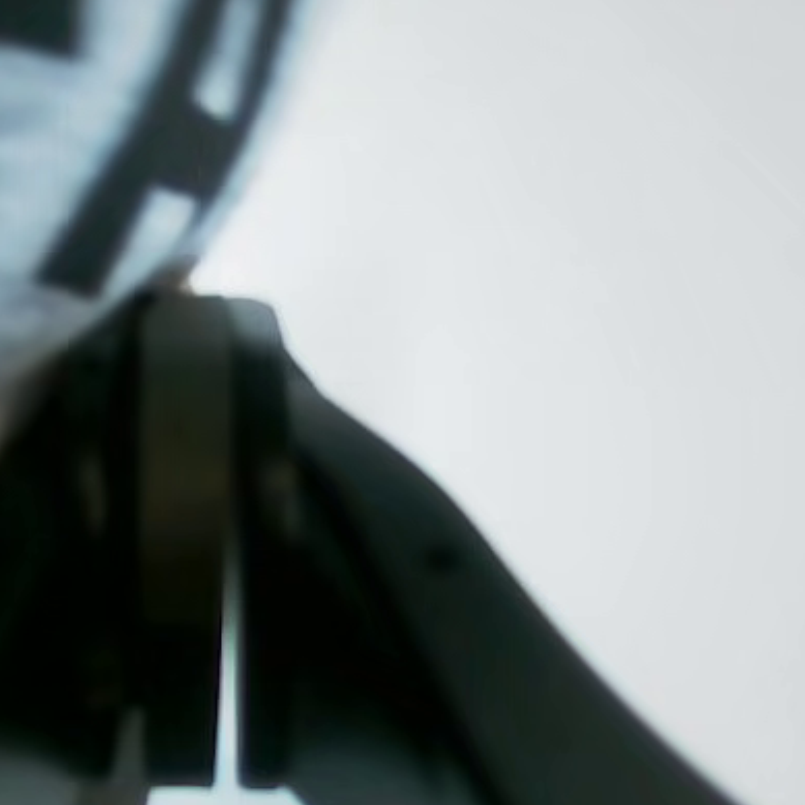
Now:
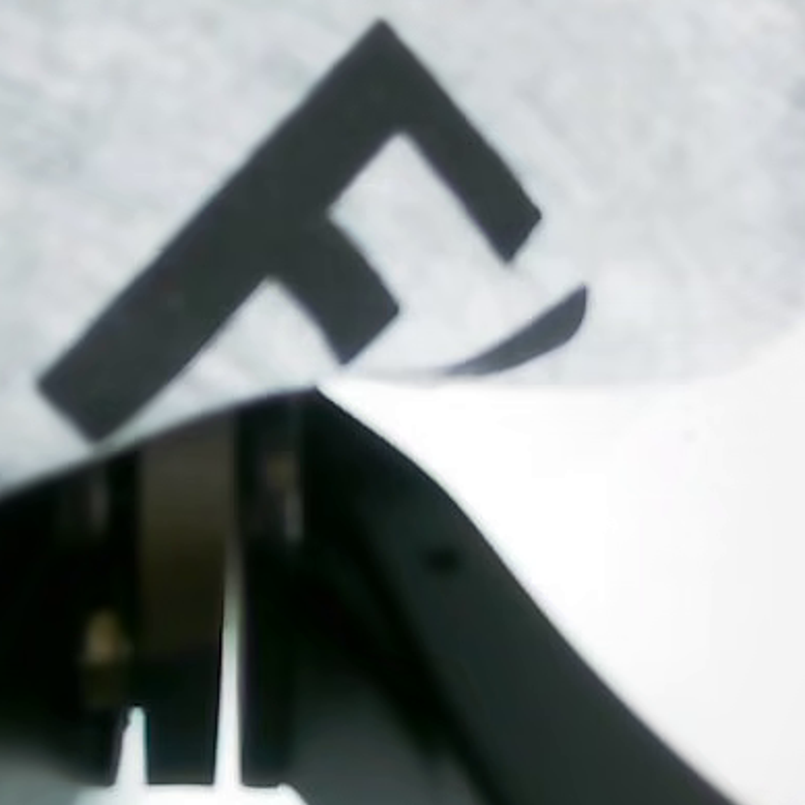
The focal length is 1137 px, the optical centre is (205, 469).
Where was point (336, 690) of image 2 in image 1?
on the gripper
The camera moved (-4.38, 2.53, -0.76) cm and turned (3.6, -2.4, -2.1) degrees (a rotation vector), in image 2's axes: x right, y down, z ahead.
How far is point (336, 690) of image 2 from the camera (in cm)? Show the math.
In image 1: it moves with the camera, so can't triangulate
Estimated depth ~ 8.7 cm
